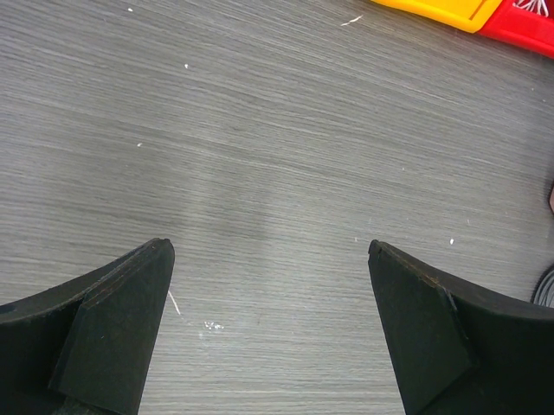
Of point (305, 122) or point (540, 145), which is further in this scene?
point (540, 145)

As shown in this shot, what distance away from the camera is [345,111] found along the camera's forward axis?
0.310 metres

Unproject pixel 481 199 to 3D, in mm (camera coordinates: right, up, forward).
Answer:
(219, 11, 362)

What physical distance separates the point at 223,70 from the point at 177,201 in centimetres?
11.3

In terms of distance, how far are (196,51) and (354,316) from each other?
10.57 inches

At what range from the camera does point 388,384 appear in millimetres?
331

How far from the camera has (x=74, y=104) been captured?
24.4 cm

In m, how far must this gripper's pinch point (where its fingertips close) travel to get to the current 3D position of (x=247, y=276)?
0.143

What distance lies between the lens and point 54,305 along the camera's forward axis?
77mm

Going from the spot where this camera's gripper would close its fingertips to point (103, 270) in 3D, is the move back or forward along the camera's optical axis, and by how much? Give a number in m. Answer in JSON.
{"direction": "back", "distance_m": 0.044}

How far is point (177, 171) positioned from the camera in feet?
0.876

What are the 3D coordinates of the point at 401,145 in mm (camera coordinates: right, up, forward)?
(120, 62, 329)

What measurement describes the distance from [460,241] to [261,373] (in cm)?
24.1

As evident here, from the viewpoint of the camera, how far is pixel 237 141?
281 mm

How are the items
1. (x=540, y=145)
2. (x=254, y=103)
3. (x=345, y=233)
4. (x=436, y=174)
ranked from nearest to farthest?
(x=254, y=103) → (x=345, y=233) → (x=436, y=174) → (x=540, y=145)

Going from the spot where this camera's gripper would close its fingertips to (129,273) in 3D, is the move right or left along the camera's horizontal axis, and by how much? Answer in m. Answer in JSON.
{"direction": "left", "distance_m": 0.043}

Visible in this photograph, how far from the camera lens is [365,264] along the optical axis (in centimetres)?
32.0

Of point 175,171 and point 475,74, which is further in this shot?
point 475,74

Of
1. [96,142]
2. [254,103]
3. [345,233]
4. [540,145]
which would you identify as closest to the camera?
[96,142]

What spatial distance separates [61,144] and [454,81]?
0.364 meters

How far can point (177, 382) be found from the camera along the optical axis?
10.63 inches

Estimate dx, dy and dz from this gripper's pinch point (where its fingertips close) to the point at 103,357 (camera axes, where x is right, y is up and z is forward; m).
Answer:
(-0.043, -0.022, -0.059)

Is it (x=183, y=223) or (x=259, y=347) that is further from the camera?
(x=259, y=347)

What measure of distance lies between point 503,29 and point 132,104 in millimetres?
344

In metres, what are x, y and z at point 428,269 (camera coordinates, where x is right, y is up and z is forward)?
(0.048, -0.019, 0.107)

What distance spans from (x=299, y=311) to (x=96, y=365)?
229 millimetres

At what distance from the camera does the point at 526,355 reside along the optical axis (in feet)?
0.189
